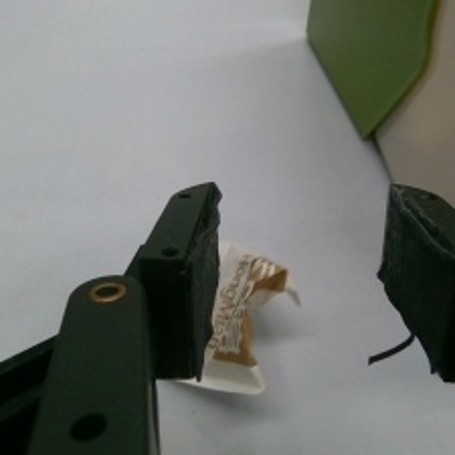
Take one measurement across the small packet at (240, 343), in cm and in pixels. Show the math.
Actual size ≈ 4.8 cm
Edges: (229, 392), (262, 256)
Size in the image = √((262 − 229)² + (392 − 256)²) = 140 px
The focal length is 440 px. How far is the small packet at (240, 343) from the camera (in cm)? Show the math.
Depth = focal length × actual size / size in the image = 440 × 4.8 / 140 = 15.1 cm
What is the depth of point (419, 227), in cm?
9.0
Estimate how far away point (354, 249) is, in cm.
20.4
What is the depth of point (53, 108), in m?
0.26
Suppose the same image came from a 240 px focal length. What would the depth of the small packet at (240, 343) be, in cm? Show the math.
Depth = focal length × actual size / size in the image = 240 × 4.8 / 140 = 8.2 cm
